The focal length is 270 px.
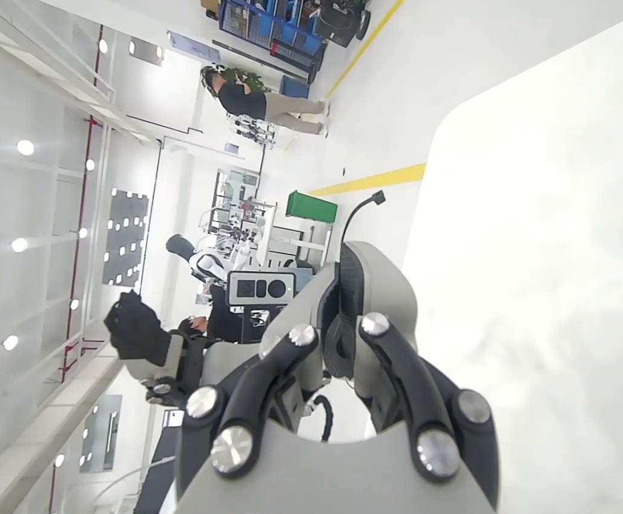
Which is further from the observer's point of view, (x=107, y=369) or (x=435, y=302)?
(x=107, y=369)

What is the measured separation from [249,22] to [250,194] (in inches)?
126.87

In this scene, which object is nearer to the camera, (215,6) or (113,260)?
(215,6)

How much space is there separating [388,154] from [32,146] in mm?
6334

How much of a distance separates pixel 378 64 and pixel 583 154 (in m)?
2.716

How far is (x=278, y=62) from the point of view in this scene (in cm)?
457.6

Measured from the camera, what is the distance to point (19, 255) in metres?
5.131

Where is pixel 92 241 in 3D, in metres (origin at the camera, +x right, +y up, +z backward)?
(-4.830, 0.327, -6.587)

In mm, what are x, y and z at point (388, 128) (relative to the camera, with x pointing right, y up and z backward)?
(588, 963, -1969)

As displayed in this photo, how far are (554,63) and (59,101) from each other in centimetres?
769.4

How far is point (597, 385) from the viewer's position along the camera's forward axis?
0.179 meters

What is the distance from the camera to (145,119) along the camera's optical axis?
20.585 ft

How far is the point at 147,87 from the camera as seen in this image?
6.108 m

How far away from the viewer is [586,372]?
187 mm

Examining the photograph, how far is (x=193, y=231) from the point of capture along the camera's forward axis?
6883mm

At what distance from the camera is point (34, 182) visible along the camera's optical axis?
208.55 inches

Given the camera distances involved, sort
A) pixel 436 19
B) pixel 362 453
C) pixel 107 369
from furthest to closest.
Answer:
pixel 107 369 > pixel 436 19 > pixel 362 453

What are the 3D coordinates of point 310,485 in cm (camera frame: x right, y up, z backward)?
(0.0, -4.6, -5.3)

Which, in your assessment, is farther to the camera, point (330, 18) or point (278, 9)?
point (278, 9)

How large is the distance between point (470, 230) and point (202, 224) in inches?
271.95

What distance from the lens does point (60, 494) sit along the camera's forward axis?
18.352ft

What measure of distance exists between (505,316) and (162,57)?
25.554ft

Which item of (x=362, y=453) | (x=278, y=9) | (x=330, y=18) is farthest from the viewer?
(x=278, y=9)
